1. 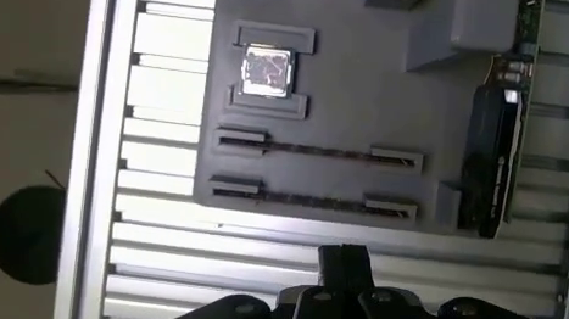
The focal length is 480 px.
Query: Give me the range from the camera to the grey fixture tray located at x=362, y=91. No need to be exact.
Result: Looks like 35 cm.
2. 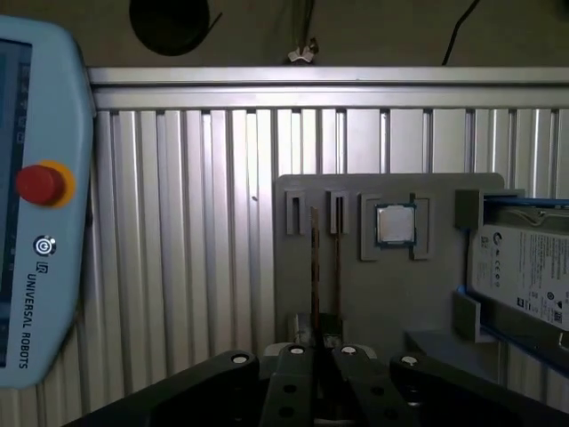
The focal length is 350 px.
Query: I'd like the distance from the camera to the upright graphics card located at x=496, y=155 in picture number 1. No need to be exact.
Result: About 28 cm.
